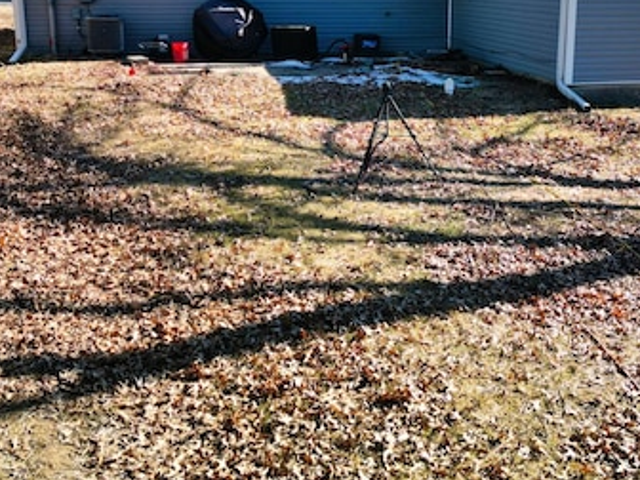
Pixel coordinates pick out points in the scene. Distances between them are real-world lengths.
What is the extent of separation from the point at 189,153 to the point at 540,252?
437 centimetres

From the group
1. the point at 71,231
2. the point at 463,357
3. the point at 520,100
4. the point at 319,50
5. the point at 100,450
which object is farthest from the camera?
the point at 319,50

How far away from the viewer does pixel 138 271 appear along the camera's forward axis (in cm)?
560

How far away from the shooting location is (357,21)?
1609cm

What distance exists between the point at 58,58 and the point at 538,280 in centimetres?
1220

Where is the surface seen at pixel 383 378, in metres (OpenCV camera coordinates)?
(0.35, 0.74, 4.19)

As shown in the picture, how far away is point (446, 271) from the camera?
5527 mm

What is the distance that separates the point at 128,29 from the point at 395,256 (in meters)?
11.5

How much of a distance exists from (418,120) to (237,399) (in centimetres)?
708

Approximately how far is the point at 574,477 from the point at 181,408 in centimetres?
191

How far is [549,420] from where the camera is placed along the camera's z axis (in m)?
3.79

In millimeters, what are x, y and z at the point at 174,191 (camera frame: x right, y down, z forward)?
(-1366, -472, 7370)

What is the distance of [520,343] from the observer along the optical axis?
14.8ft

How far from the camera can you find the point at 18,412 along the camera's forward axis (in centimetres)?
396

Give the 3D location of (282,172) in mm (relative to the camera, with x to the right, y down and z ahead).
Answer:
(-379, -714, 8010)

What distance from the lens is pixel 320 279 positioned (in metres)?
5.44

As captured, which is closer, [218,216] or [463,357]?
[463,357]

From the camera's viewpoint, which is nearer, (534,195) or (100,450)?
(100,450)

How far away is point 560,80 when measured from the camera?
11574 mm

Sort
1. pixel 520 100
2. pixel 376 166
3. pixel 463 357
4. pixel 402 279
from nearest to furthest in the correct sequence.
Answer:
pixel 463 357 → pixel 402 279 → pixel 376 166 → pixel 520 100

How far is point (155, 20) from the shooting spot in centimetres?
1552

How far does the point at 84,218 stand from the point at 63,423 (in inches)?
122
